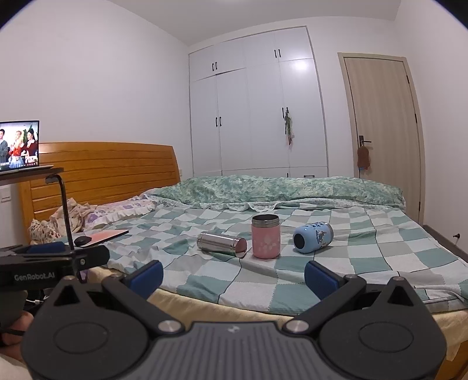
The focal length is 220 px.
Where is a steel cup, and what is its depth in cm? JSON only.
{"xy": [222, 244], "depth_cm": 61.6}
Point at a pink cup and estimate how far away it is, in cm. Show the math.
Pixel: (266, 236)
Edges: (252, 237), (280, 236)
Size in the image = √((280 − 252)² + (237 − 236)²) = 28 px
Physical size ≈ 7.7 cm
Depth = focal length × physical size / size in the image = 220 × 7.7 / 28 = 60.5 cm
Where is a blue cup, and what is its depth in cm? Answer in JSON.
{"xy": [313, 236], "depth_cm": 57.9}
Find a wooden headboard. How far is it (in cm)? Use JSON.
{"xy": [102, 169], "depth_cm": 148.4}
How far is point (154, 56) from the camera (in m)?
1.96
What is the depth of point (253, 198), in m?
1.36
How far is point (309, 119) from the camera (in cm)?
215.1
